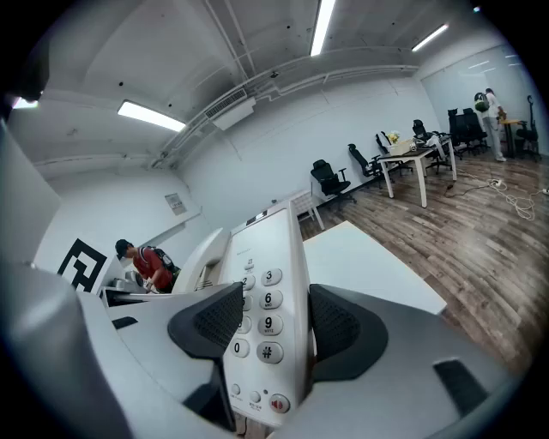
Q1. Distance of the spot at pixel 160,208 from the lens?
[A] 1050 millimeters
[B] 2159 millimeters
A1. B

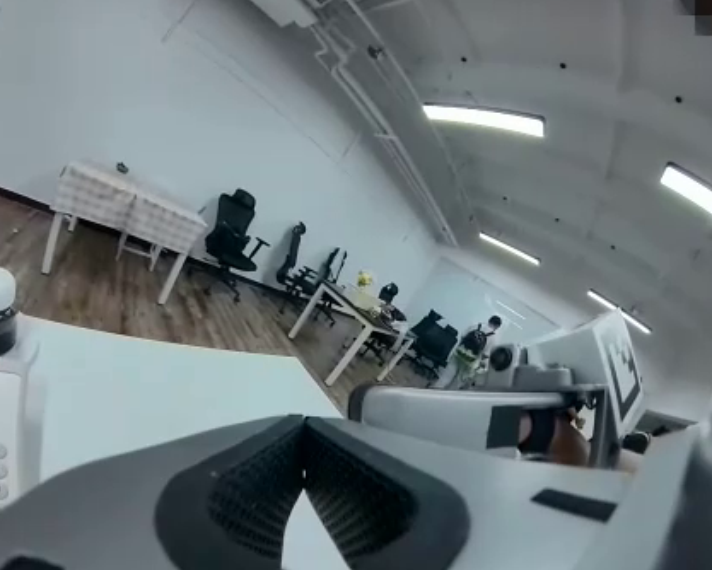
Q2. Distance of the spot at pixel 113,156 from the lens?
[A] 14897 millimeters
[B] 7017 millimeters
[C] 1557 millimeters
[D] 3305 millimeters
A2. C

